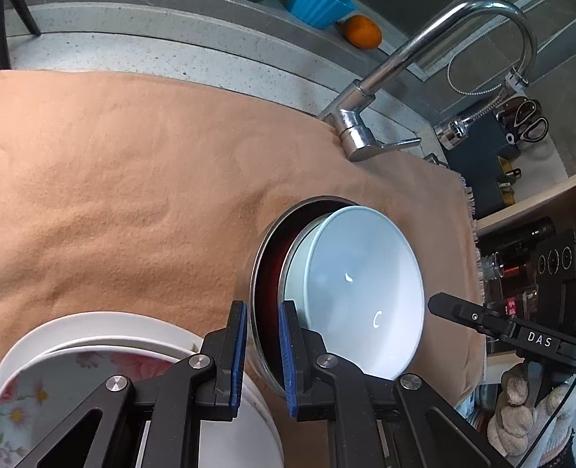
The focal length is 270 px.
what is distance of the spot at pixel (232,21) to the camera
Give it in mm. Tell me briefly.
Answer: 295 millimeters from the camera.
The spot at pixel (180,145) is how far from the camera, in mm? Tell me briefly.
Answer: Close to 212 millimeters.
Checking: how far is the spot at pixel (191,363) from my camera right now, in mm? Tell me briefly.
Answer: 71 millimeters, roughly.
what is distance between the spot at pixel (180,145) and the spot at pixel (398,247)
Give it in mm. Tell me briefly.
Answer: Estimated: 190 millimeters.
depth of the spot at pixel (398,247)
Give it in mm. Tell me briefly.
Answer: 174 millimeters.
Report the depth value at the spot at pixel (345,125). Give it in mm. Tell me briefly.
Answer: 308 millimeters or so.
